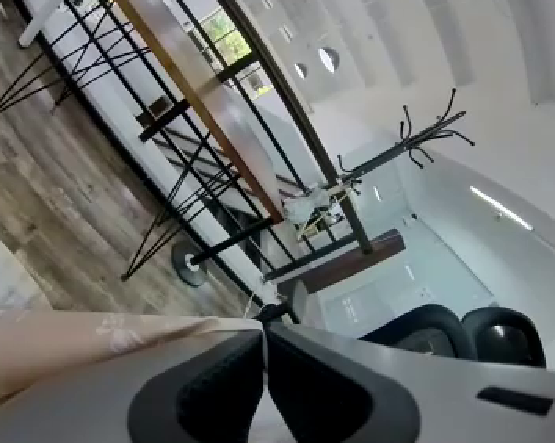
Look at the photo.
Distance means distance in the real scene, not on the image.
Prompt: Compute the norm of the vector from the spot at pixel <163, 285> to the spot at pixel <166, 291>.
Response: roughly 3.5 cm

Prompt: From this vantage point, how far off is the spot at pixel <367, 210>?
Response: roughly 447.6 cm

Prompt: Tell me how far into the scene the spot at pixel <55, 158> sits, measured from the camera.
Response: roughly 76.5 cm

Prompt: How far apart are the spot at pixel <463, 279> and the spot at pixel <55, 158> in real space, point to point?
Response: roughly 434.3 cm

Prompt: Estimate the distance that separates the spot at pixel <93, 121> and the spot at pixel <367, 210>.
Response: roughly 442.1 cm

